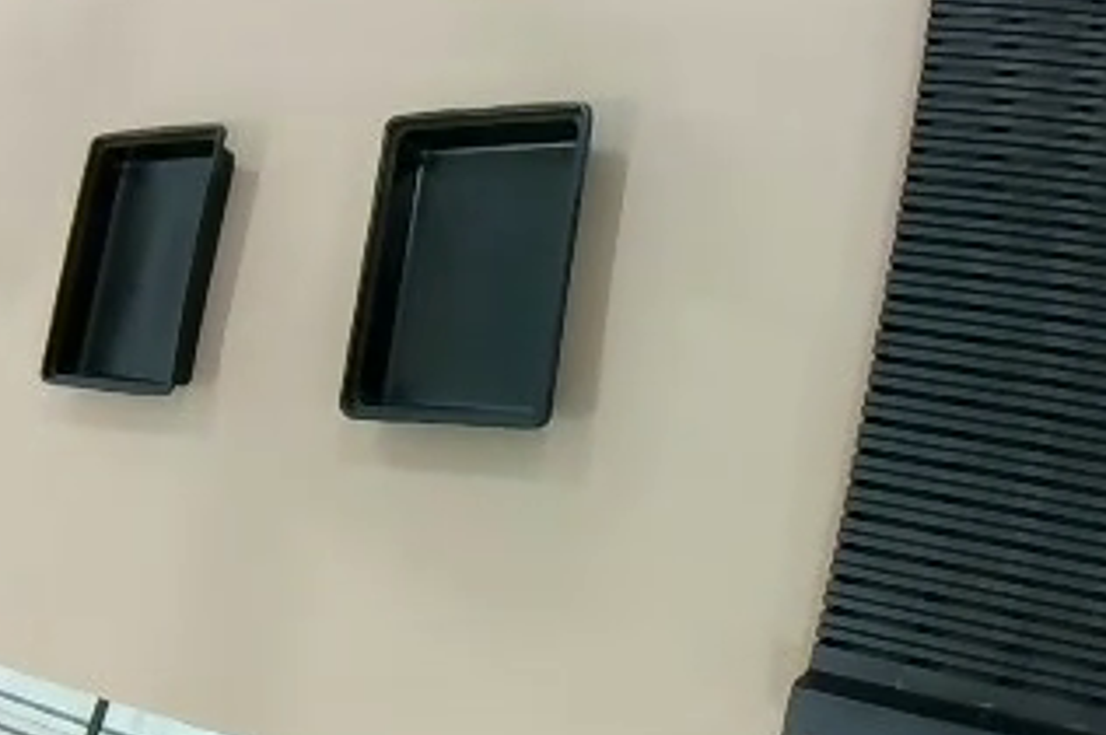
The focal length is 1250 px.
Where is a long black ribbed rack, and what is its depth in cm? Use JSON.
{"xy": [1006, 628], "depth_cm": 55.9}
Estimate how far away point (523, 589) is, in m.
0.70
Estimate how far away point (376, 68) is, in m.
0.79
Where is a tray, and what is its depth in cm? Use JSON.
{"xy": [477, 197], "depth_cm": 74.3}
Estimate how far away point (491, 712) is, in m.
0.70
